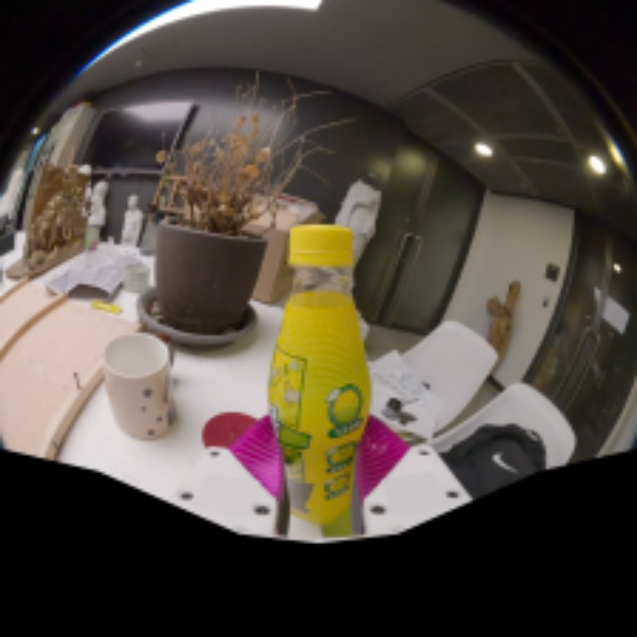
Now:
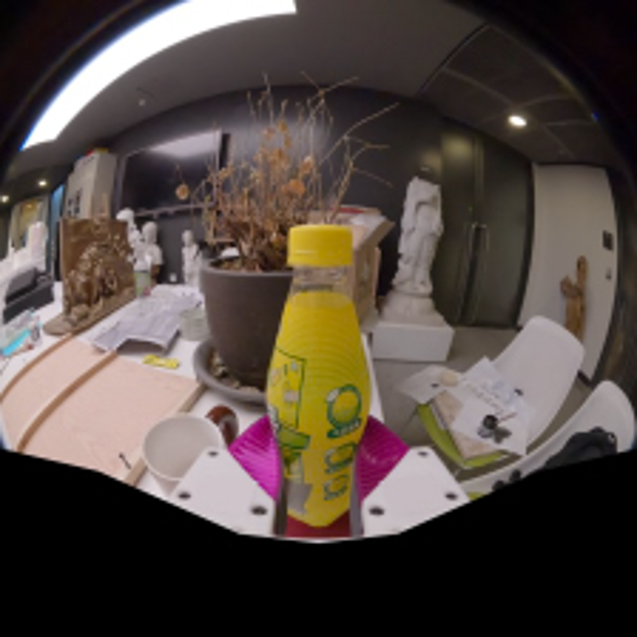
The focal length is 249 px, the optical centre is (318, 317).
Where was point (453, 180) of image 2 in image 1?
[397, 190]
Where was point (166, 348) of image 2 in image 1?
[111, 295]
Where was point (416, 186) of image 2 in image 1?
[358, 188]
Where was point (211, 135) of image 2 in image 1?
[182, 105]
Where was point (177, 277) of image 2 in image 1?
[115, 240]
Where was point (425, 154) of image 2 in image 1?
[376, 161]
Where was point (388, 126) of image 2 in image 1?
[349, 128]
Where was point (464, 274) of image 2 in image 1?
[388, 278]
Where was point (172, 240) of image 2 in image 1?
[117, 202]
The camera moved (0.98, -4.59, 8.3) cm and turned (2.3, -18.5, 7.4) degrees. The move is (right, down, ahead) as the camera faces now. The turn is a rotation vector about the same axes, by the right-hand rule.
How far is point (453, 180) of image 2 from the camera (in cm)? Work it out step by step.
Same point in image 1: (397, 190)
Lens distortion: too large to triangulate
Estimated depth ≈ 229.7 cm
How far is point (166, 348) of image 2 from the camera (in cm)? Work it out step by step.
Same point in image 1: (111, 295)
Lens distortion: too large to triangulate
Estimated depth ≈ 48.9 cm
